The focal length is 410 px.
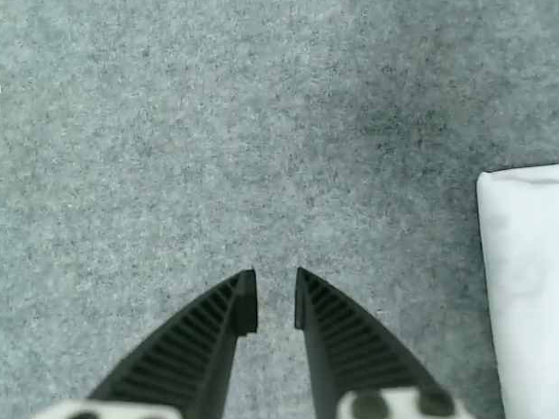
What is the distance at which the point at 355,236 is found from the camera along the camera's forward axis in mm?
251

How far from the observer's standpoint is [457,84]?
24.5cm

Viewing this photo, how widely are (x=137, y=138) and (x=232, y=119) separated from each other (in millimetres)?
66

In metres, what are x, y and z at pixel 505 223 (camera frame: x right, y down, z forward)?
(0.133, 0.008, 0.239)

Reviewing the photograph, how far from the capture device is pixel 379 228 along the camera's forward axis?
0.817 ft

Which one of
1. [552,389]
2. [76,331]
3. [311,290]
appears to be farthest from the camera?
[76,331]

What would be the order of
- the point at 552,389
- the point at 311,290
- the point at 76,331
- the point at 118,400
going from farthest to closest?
the point at 76,331 > the point at 552,389 > the point at 311,290 > the point at 118,400

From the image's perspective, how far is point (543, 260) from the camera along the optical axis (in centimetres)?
23.7

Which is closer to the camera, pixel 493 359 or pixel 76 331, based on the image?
pixel 493 359

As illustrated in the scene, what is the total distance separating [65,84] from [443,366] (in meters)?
0.304

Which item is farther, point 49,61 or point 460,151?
point 49,61

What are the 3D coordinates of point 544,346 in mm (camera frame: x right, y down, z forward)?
(154, 80, 235)

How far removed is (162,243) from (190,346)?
0.588 feet

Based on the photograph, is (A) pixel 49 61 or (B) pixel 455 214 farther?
(A) pixel 49 61

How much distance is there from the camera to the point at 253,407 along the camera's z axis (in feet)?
0.840

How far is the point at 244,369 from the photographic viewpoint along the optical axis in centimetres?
25.7

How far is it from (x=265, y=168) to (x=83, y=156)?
124 millimetres

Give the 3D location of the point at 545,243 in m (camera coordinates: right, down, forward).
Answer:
(0.154, 0.020, 0.237)

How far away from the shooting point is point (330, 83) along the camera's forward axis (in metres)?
0.255

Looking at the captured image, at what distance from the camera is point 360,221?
9.87 inches

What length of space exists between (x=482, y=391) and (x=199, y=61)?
0.268 metres

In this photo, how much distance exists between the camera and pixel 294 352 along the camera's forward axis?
253 millimetres

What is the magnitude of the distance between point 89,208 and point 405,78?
221 mm
